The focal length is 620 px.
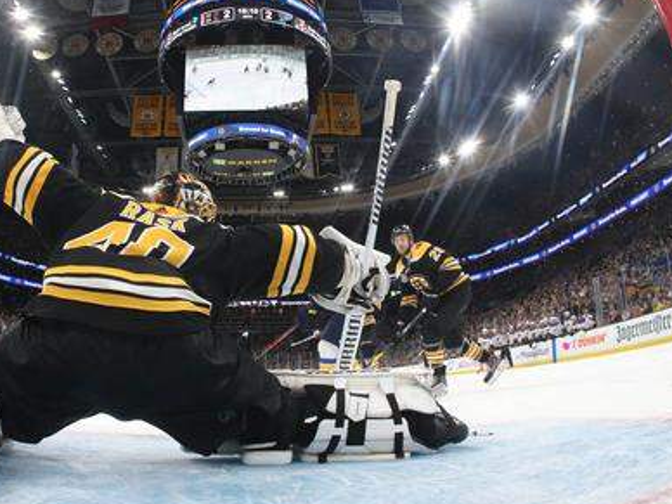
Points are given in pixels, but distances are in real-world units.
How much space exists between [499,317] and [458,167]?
4.61 metres

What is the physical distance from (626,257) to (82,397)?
14.0 m

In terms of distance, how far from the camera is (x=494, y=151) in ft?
60.6

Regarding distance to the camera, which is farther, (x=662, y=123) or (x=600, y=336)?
(x=662, y=123)

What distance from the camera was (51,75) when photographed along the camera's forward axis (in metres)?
12.6

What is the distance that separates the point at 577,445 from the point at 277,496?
96 centimetres

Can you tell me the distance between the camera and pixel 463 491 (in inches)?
56.1

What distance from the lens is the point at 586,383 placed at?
15.5 ft

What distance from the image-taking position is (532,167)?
714 inches

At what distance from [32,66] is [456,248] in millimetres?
14343

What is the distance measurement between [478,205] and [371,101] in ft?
21.3

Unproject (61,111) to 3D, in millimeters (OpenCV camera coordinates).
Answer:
(-7045, -3599, 15213)

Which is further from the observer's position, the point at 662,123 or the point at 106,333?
the point at 662,123

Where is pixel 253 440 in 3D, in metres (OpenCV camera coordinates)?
(-0.25, 0.56, 1.85)

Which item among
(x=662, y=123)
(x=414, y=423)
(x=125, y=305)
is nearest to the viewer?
(x=125, y=305)

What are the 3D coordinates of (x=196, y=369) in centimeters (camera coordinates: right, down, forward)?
(-35, 30, 156)

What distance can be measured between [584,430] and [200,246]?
143 cm

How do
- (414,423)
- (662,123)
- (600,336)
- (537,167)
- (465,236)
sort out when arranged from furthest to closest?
(465,236), (537,167), (662,123), (600,336), (414,423)

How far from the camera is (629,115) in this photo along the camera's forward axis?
1460 centimetres

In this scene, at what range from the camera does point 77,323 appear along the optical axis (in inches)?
59.0

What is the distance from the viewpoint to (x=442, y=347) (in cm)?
598

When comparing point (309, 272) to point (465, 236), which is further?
point (465, 236)

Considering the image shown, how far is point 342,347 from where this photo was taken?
9.74ft
